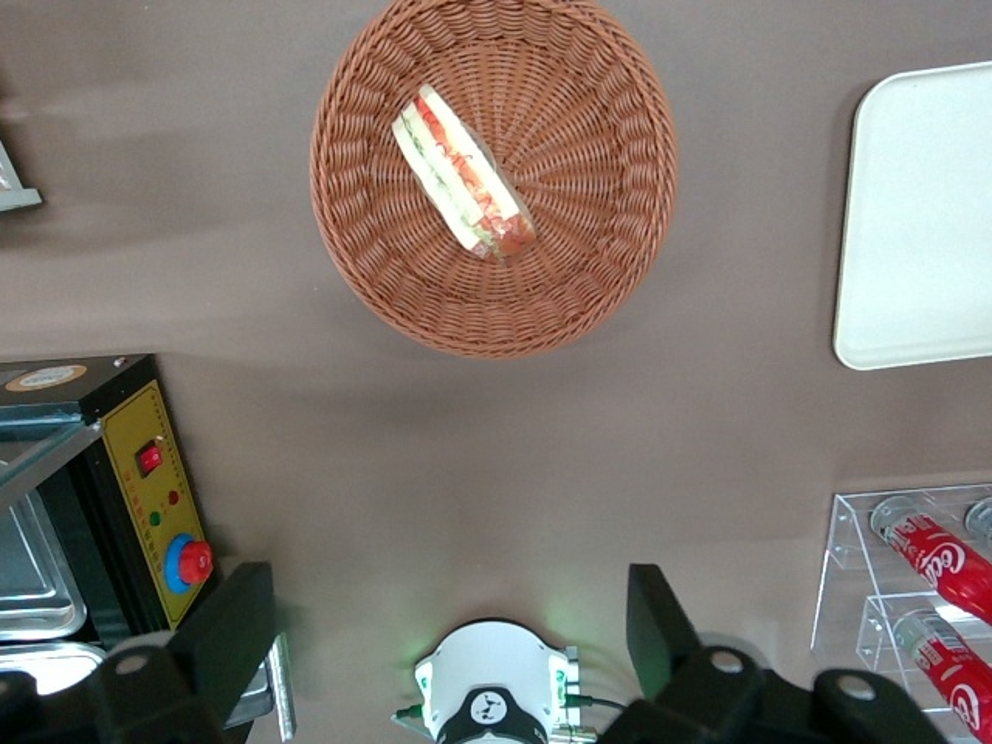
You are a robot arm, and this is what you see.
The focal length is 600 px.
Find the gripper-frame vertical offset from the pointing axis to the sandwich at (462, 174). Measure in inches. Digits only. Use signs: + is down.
-6.0
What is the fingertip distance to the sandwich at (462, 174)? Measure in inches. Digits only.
13.3
